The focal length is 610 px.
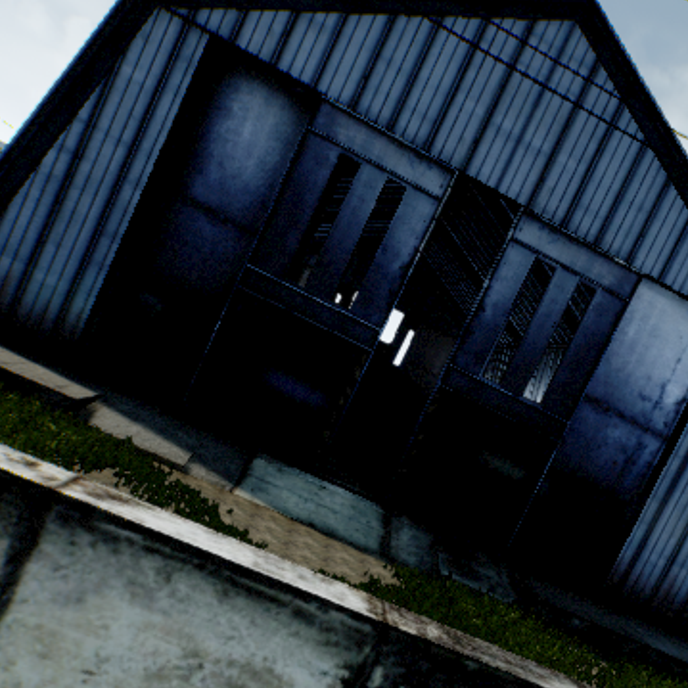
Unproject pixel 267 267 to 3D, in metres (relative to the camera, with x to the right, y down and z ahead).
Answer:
(-2.20, -2.19, 19.62)

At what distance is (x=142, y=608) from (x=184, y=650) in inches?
8.2

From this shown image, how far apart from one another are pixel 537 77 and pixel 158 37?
11.3m

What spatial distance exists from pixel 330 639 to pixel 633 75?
72.2 feet

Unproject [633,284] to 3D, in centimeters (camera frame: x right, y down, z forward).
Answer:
(958, -191, 1970)

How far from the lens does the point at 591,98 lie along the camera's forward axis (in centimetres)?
1994

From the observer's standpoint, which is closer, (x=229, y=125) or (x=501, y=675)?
(x=501, y=675)

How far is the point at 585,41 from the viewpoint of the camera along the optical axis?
1995cm

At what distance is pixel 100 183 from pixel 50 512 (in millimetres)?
19345

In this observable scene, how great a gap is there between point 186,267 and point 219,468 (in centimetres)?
666

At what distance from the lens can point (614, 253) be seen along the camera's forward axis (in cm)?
1986

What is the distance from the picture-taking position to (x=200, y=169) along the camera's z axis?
66.6 feet

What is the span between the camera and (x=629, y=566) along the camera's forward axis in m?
19.7

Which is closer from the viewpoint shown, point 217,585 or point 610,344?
point 217,585

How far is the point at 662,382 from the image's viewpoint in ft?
65.0

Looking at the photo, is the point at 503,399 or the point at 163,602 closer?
the point at 163,602

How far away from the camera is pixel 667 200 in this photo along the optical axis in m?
19.9

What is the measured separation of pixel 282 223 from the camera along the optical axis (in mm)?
19652

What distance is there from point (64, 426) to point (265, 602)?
1413cm

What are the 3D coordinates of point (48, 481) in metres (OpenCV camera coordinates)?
(-0.97, 0.47, 2.13)

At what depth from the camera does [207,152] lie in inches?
799
